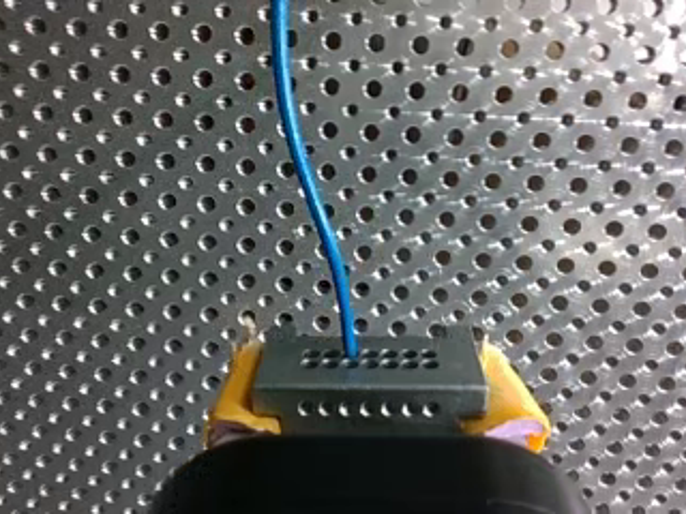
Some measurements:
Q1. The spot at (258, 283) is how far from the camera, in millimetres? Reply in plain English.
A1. In camera coordinates, the spot at (258, 283) has a depth of 336mm.

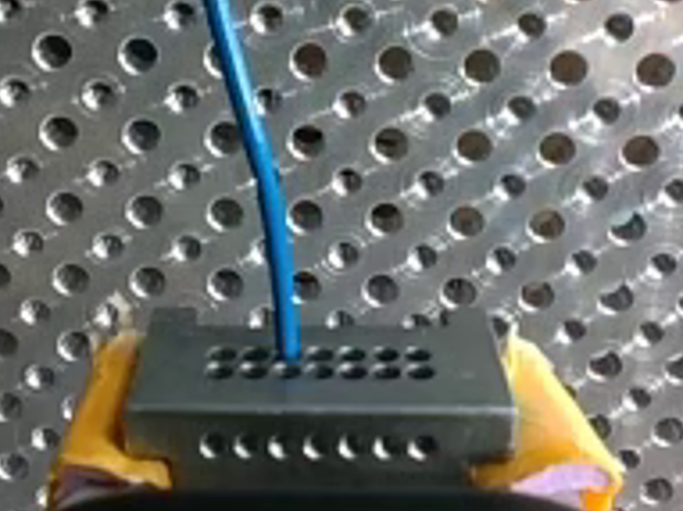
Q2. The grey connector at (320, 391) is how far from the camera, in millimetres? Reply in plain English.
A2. In camera coordinates, the grey connector at (320, 391) has a depth of 116mm.

